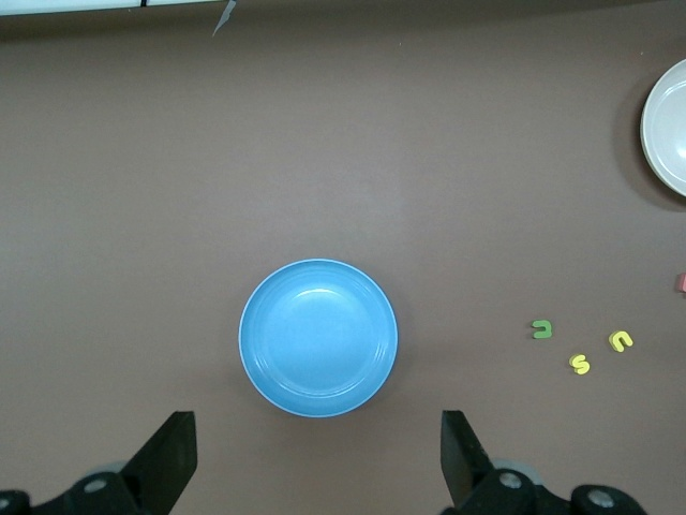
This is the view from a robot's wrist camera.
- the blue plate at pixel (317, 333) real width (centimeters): 20
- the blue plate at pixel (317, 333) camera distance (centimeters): 54
